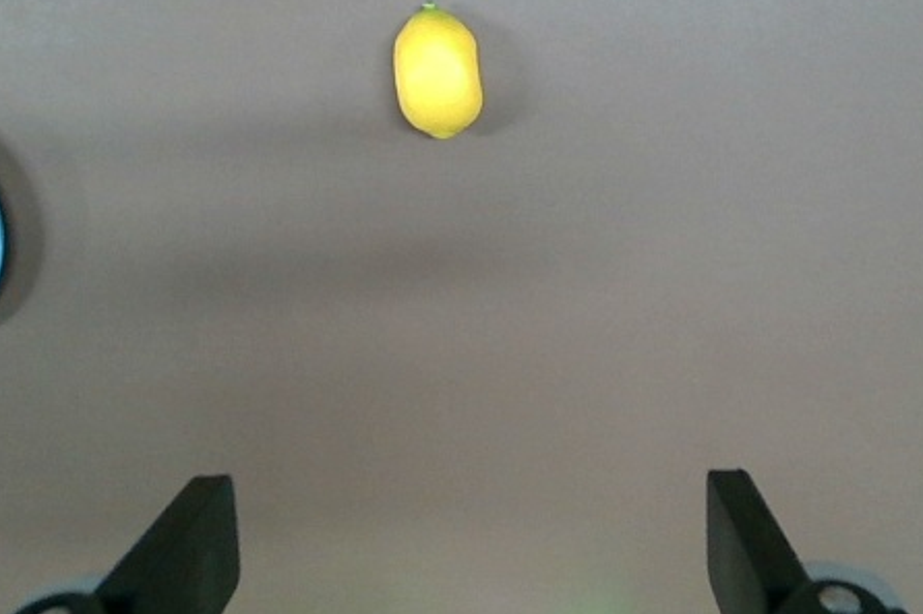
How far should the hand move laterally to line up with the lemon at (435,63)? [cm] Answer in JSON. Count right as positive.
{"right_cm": -4.5}
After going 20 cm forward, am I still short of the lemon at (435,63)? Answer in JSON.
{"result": true}
